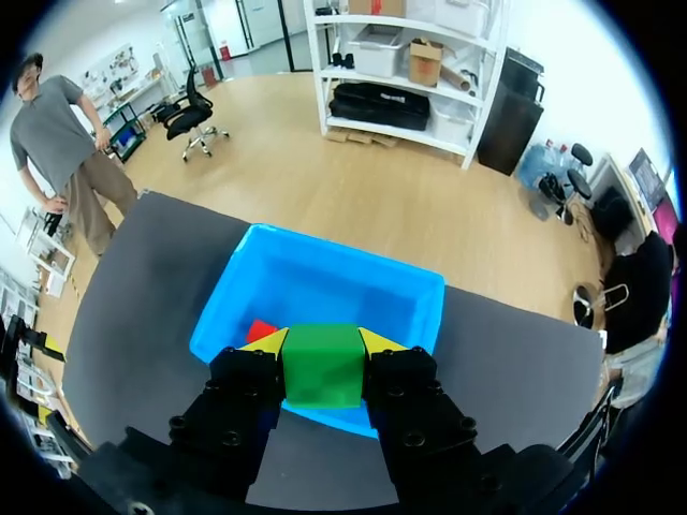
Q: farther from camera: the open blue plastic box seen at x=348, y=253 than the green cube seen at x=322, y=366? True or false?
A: true
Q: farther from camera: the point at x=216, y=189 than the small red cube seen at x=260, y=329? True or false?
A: true
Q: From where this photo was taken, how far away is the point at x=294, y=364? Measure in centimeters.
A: 9
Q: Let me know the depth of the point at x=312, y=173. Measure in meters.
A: 1.43
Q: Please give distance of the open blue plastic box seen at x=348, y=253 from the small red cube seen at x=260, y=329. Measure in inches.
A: 5
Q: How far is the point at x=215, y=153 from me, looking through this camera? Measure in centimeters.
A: 167
